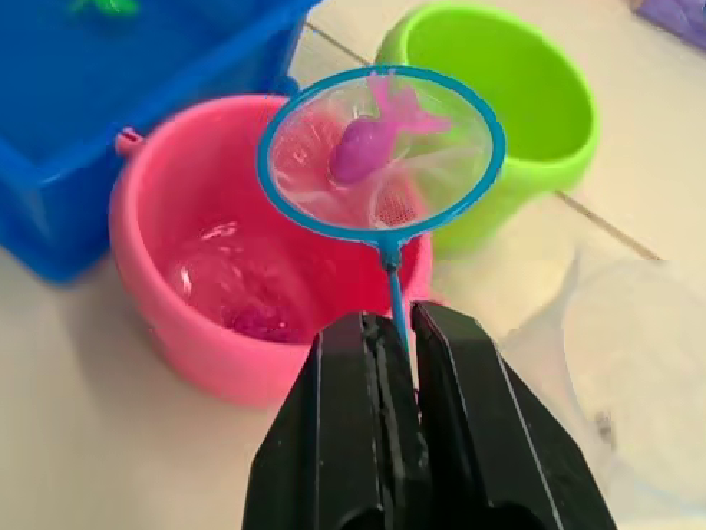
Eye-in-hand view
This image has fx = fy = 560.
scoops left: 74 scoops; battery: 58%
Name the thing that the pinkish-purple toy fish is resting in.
A small round net.
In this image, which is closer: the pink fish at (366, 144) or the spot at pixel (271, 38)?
That's the pink fish at (366, 144).
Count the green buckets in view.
There is one green bucket.
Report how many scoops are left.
There are 74 scoops left.
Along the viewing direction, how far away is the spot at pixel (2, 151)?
It's 193 millimetres away.
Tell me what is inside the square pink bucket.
The pink bucket is round, not square, and it has some water in it.
